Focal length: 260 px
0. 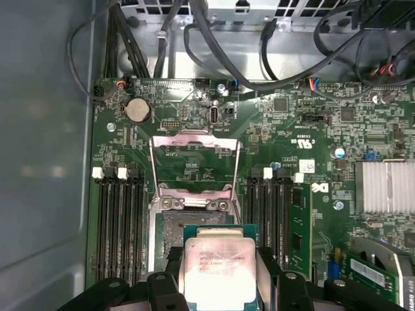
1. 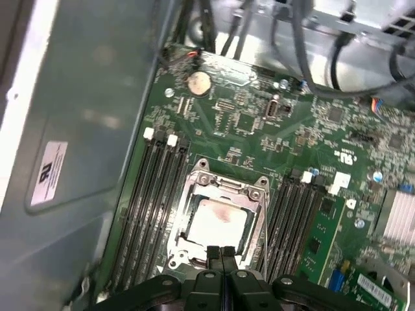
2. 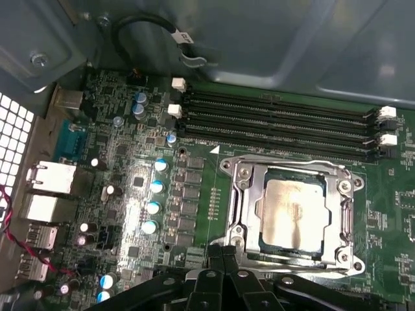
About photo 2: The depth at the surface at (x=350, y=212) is 0.171 metres.
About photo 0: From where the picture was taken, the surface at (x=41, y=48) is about 0.156 metres away.
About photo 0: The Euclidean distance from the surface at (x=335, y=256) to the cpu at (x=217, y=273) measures 0.111 metres.
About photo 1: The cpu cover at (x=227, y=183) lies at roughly 0.222 metres from the camera.
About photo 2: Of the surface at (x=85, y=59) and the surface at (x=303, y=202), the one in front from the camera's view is the surface at (x=85, y=59).
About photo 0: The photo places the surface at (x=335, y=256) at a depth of 0.206 metres.
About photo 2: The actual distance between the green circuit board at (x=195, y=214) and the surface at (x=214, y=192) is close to 0.021 metres.
